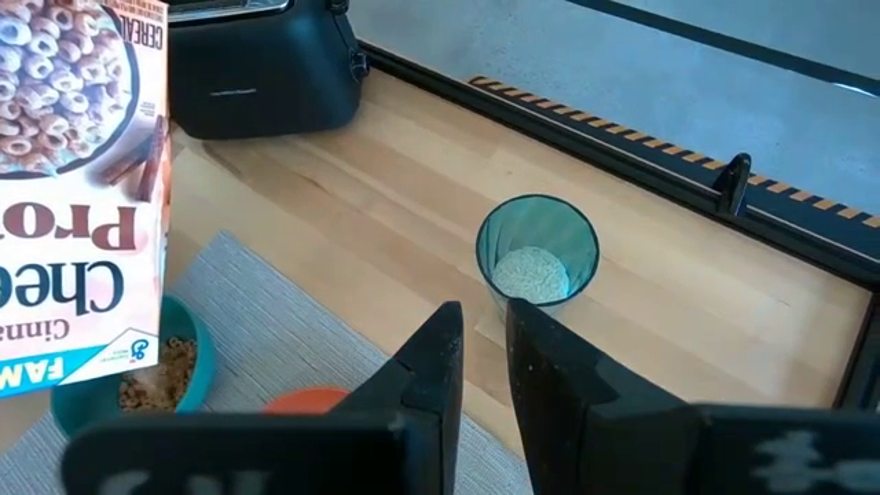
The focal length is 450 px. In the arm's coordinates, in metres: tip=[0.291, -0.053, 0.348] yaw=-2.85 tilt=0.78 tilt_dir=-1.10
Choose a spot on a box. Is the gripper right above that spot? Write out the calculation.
Box: pixel (84, 57)
Where the gripper would land: (516, 408)
Offset right in the picture ≈ -0.287 m
Offset up in the picture ≈ 0.226 m
Picture right, in the arm's axes = (cos(yaw), sin(yaw)) = (cos(-2.85), sin(-2.85)) = (-0.958, -0.287)
Picture up, in the arm's axes = (-sin(yaw), cos(yaw)) = (0.287, -0.958)
Move = offset right × picture right + offset up × picture up = -0.287 × (-0.958, -0.287) + 0.226 × (0.287, -0.958) = (0.340, -0.134) m
Target = tip + move = (0.291, -0.053) + (0.340, -0.134) = (0.631, -0.187) m
Distance to move = √(0.340² + (-0.134)²) = 0.365 m
Lined up (within 0.02 m)? 0.365 ≥ 0.02, so no
